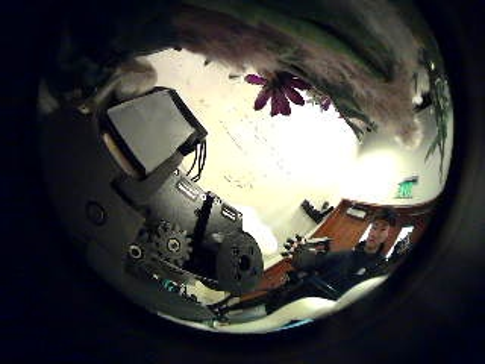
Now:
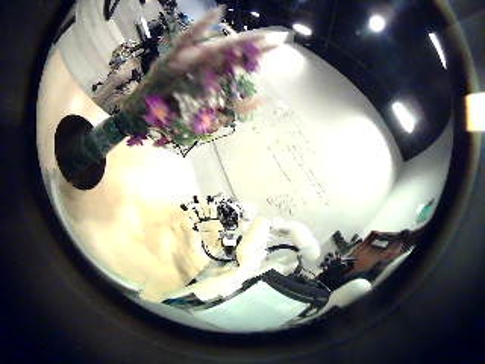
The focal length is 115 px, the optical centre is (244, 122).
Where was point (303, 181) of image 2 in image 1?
[261, 153]
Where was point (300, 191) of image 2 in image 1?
[259, 164]
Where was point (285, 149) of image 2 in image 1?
[240, 122]
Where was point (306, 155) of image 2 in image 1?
[262, 126]
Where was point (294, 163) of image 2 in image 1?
[250, 134]
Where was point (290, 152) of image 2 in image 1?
[245, 125]
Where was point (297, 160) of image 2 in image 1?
[253, 131]
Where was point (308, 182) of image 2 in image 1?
[266, 154]
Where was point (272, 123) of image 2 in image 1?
[223, 94]
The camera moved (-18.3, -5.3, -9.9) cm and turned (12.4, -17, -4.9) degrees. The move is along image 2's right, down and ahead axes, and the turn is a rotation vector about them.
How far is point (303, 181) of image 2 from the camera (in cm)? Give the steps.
In image 1: (261, 153)
Lens distortion: too large to triangulate
Depth ≈ 105.9 cm
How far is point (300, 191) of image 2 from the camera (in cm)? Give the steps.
In image 1: (259, 164)
Lens distortion: too large to triangulate
Depth ≈ 101.2 cm
